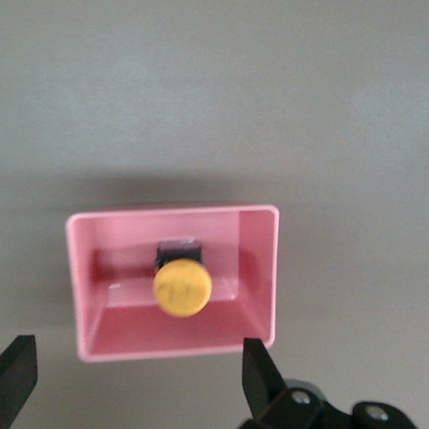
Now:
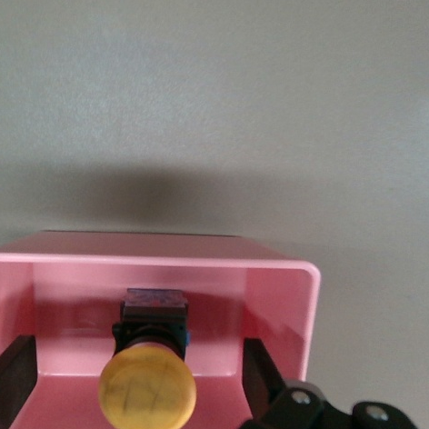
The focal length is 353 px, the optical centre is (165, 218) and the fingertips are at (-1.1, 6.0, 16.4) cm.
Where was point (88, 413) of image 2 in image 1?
[140, 323]
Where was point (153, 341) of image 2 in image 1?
[182, 260]
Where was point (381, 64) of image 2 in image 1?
[318, 77]
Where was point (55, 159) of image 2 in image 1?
[106, 158]
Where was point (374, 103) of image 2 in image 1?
[316, 103]
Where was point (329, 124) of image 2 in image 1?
[287, 120]
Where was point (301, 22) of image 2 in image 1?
[261, 54]
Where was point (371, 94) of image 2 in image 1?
[313, 97]
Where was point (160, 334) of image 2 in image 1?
[186, 256]
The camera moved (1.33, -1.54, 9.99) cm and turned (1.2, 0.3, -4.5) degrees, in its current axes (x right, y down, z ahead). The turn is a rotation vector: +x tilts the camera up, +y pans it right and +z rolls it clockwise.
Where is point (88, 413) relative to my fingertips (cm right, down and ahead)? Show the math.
In image 1: (140, 323)
Lens distortion: small
Corrected for the turn = (140, 323) rotated by (-1.2, -0.3, 4.5) degrees = (129, 329)
Disparity in y = 329 − 413 = -84 px
Pixels from centre = 329 − 218 = 111 px
Depth = (focal length × move down − pixels from centre × move ahead) ÷ disparity = (353 × (-1.54) − 111 × 9.99) ÷ (-84) = (-543.62 − 1108.89) ÷ (-84) = -1652.51 ÷ (-84) = 19.7 cm
Right of the camera = (x − centre x) × depth ÷ focal length = (88 − 165) × 19.7 ÷ 353 = -4.3 cm
Down from the camera = (y − centre y) × depth ÷ focal length = (413 − 218) × 19.7 ÷ 353 = 10.9 cm
From the fingertips = (right, down, depth) − fingertips = (-4.3, 10.9, 19.7) − (-1.1, 6.0, 16.4) = (-3.2, 4.9, 3.3) cm
Would closing now pinch that exact spot? no
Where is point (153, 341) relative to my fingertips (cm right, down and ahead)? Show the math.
In image 1: (182, 260)
Lens distortion: small
Corrected for the turn = (182, 260) rotated by (-1.2, -0.3, 4.5) degrees = (177, 269)
Disparity in y = 269 − 341 = -72 px
Pixels from centre = 269 − 218 = 51 px
Depth = (focal length × move down − pixels from centre × move ahead) ÷ disparity = (353 × (-1.54) − 51 × 9.99) ÷ (-72) = (-543.62 − 509.49) ÷ (-72) = -1053.11 ÷ (-72) = 14.6 cm
Right of the camera = (x − centre x) × depth ÷ focal length = (153 − 165) × 14.6 ÷ 353 = -0.5 cm
Down from the camera = (y − centre y) × depth ÷ focal length = (341 − 218) × 14.6 ÷ 353 = 5.1 cm
From the fingertips = (right, down, depth) − fingertips = (-0.5, 5.1, 14.6) − (-1.1, 6.0, 16.4) = (0.6, -0.9, -1.8) cm
Would closing now pinch that exact spot? maybe
